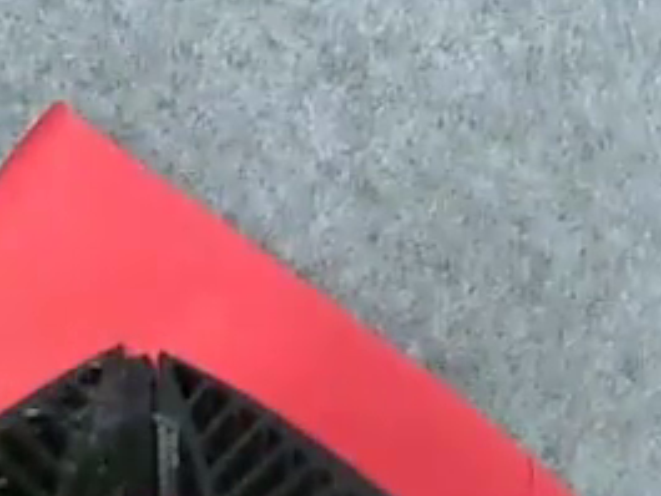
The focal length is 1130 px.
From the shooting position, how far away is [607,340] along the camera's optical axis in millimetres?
343

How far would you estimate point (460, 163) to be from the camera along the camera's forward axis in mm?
309

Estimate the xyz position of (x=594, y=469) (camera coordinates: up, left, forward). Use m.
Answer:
(-0.066, -0.078, 0.348)

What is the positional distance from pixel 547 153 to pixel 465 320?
5.2cm

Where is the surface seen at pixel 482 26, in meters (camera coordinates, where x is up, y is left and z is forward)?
(0.059, -0.040, 0.306)

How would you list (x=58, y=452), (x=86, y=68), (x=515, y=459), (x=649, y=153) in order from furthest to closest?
1. (x=649, y=153)
2. (x=515, y=459)
3. (x=86, y=68)
4. (x=58, y=452)

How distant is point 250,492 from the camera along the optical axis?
4.27 inches

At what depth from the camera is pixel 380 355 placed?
27.5cm

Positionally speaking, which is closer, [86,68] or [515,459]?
[86,68]

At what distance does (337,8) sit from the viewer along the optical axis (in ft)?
0.935

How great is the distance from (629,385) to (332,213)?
11.6 cm

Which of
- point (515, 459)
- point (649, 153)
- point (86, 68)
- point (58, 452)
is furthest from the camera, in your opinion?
point (649, 153)

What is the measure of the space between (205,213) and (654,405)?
171mm

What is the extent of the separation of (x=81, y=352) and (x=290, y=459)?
0.457 ft

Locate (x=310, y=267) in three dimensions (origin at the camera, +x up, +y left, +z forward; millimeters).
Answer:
(-5, 5, 292)

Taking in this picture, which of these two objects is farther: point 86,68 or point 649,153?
point 649,153

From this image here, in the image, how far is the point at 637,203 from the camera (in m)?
0.341

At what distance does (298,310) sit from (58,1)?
3.52 inches

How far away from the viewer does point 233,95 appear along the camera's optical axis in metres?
0.275

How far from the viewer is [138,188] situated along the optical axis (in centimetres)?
24.6

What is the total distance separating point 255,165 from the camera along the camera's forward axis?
0.919ft

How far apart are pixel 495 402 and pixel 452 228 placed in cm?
5.3
